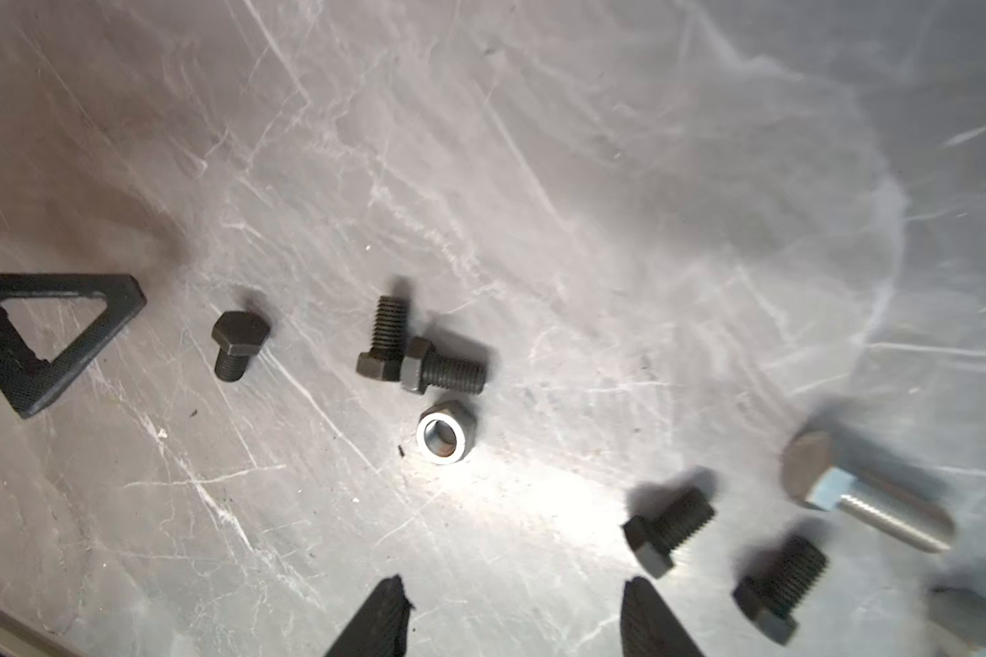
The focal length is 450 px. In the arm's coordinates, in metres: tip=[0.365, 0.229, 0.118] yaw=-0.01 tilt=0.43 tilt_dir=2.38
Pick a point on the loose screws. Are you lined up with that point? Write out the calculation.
Loose screws: pixel (667, 532)
Where the gripper would land: (586, 426)
Error right in the image ≈ 0.034 m
Error up in the image ≈ -0.033 m
Image right, in the arm's axes = (cos(yaw), sin(yaw)) = (cos(-0.01), sin(-0.01)) = (1.000, -0.010)
Image up, in the arm's axes = (-sin(yaw), cos(yaw)) = (0.010, 1.000)
Move = error right × image right + error up × image up = 0.034 × (1.000, -0.010) + (-0.033) × (0.010, 1.000) = (0.034, -0.033) m
New position = tip + move = (0.365, 0.229) + (0.034, -0.033) = (0.399, 0.196) m
Length of the move = √(0.034² + (-0.033)²) = 0.047 m
Lined up (within 0.02 m)? 0.047 ≥ 0.02, so no
